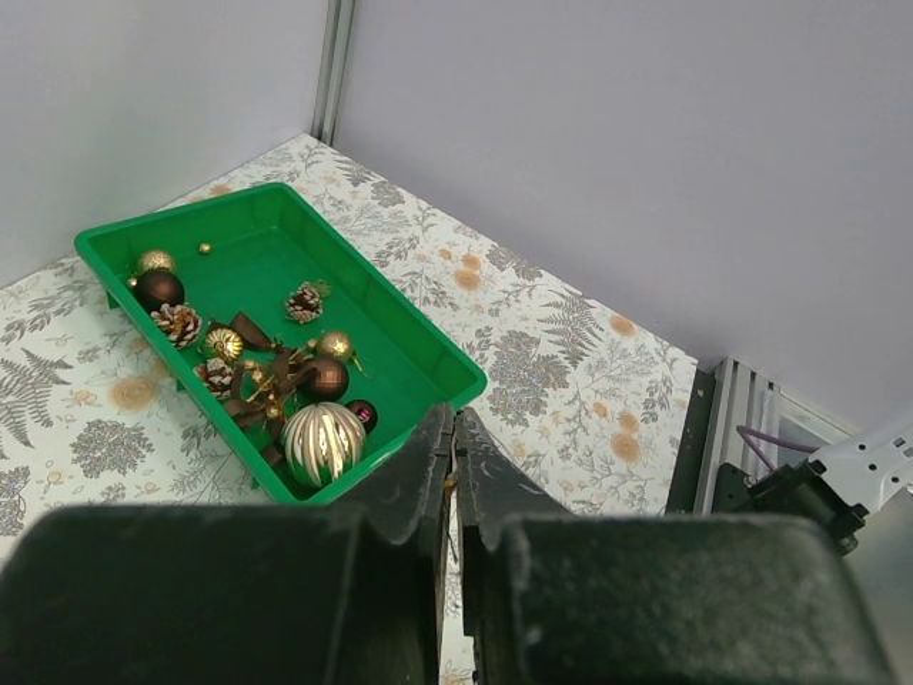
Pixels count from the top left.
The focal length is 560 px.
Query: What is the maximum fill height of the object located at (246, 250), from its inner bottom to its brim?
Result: ~0.058 metres.
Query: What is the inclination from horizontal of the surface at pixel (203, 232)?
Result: ~78°.
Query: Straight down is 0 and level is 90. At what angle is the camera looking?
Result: ~45°.
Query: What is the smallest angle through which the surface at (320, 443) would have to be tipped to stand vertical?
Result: ~61°.
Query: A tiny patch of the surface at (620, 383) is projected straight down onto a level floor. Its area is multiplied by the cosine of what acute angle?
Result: ~0°.
